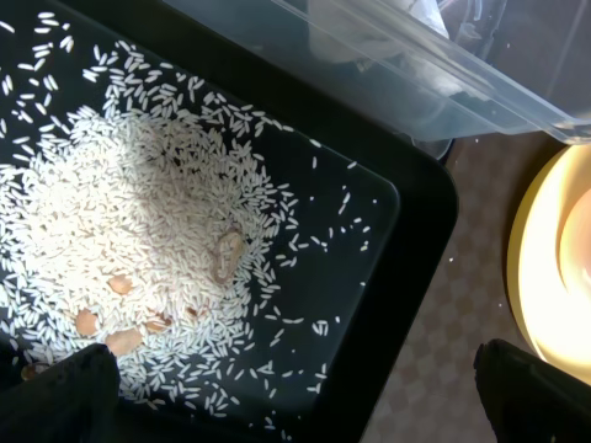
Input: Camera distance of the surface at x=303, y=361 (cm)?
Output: 22.8 cm
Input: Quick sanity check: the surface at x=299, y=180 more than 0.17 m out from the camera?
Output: yes
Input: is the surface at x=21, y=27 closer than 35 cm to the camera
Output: yes
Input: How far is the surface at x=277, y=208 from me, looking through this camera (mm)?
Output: 218 mm
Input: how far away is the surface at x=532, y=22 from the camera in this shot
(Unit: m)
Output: 0.206 m
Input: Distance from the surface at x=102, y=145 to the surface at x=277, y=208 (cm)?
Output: 9.2 cm
